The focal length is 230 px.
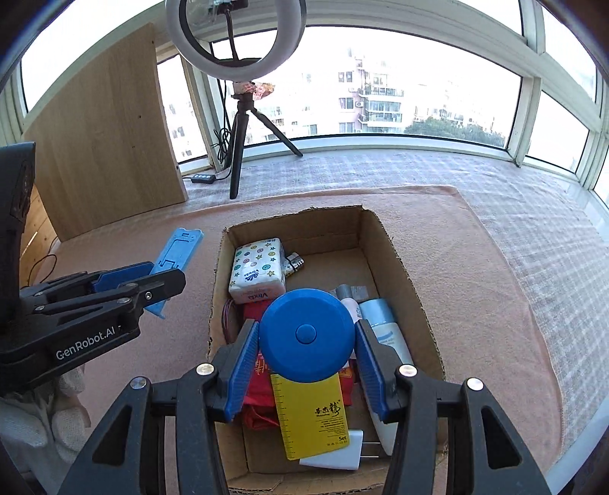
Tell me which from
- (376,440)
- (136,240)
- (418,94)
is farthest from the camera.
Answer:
(418,94)

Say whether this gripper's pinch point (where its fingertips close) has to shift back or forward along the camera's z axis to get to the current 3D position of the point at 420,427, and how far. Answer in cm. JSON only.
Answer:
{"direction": "back", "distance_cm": 8.2}

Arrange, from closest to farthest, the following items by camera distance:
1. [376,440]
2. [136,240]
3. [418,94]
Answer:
[376,440]
[136,240]
[418,94]

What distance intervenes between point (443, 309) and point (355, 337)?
181mm

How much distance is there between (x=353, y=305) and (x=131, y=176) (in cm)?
49.7

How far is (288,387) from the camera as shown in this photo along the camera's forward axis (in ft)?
0.51

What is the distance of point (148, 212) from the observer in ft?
1.41

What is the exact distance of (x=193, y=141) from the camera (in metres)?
0.48

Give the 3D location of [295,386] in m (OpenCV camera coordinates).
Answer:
(-0.007, 0.089, 0.156)

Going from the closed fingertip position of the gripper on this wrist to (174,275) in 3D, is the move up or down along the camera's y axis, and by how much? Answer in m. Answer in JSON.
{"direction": "up", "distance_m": 0.030}

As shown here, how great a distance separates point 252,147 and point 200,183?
15.5 cm

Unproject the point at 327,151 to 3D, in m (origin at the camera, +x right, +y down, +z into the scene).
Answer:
(0.051, -0.264, 0.500)

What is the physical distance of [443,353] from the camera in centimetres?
20.2

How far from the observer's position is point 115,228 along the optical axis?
413 millimetres

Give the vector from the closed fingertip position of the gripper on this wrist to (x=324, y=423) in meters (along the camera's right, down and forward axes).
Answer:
(0.012, 0.080, 0.015)

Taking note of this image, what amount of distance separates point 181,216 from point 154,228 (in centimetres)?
6.4

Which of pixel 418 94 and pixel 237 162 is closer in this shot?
pixel 237 162

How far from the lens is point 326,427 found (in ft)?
0.47

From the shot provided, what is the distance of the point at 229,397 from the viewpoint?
6.7cm

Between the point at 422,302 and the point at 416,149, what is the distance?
0.44 m

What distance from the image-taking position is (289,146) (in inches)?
18.03

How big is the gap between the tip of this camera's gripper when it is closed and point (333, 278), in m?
0.14

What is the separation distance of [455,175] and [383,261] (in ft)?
1.20

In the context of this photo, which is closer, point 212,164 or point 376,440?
point 376,440

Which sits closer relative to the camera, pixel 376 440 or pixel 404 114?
pixel 376 440

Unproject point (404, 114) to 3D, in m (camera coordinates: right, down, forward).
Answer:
(0.249, -0.381, 0.466)

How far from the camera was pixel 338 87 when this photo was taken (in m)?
0.43
